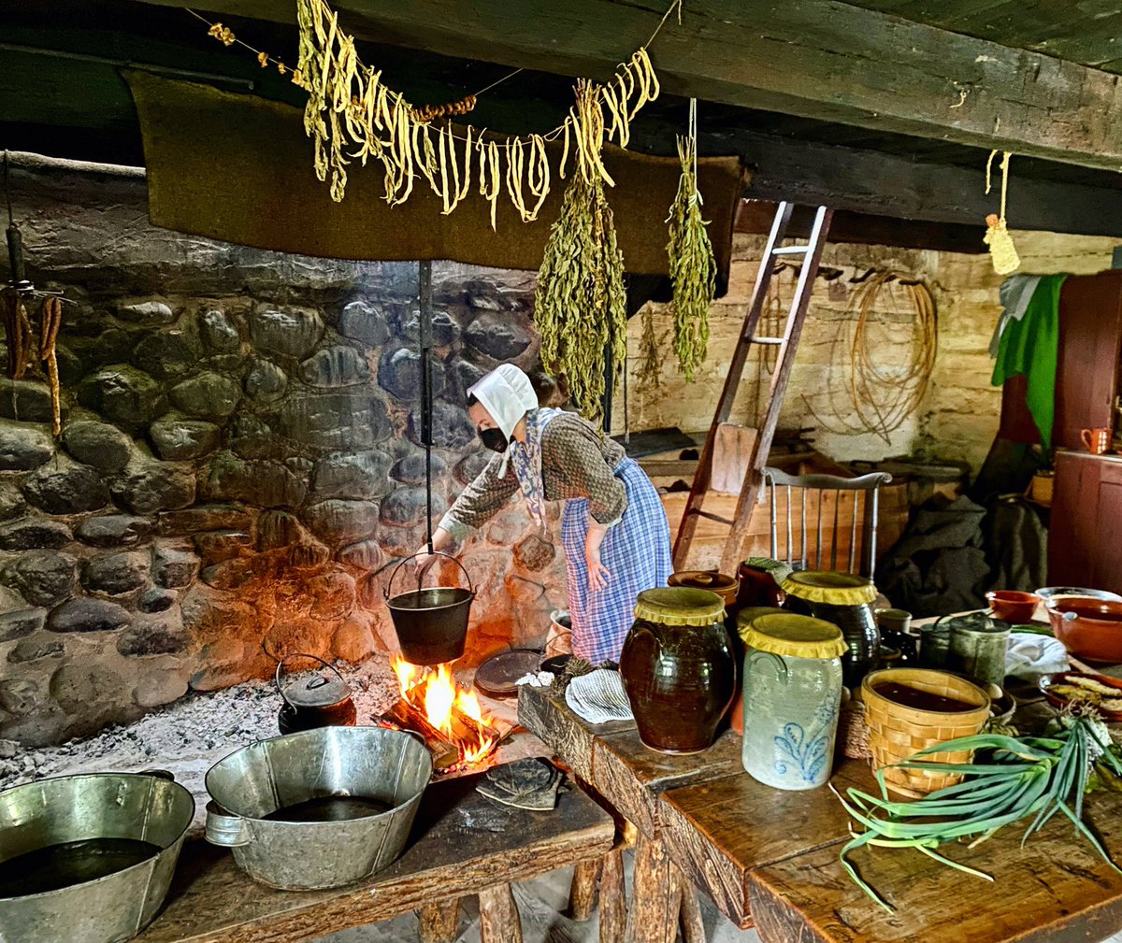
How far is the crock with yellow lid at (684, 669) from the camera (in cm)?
160.1
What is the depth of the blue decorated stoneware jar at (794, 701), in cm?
147.1
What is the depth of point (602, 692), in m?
1.909
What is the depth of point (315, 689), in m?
2.750
